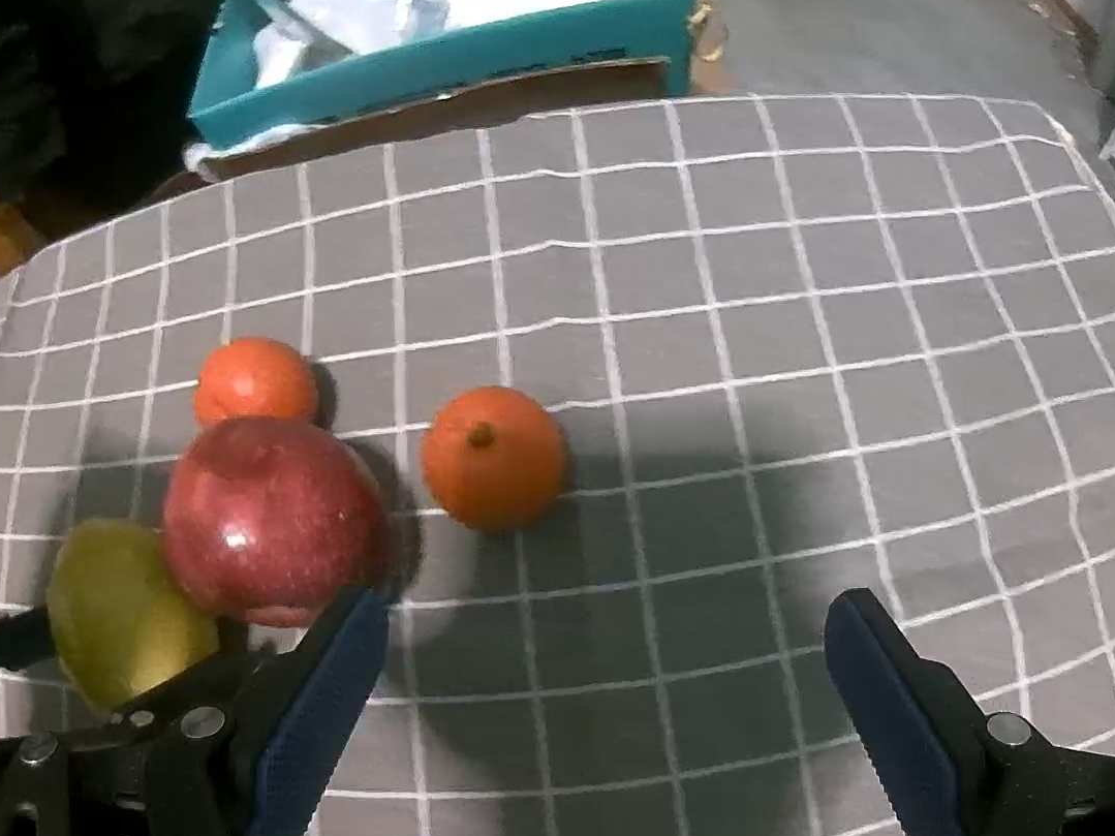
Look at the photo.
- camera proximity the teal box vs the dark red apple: The dark red apple.
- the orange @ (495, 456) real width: 4.3 cm.
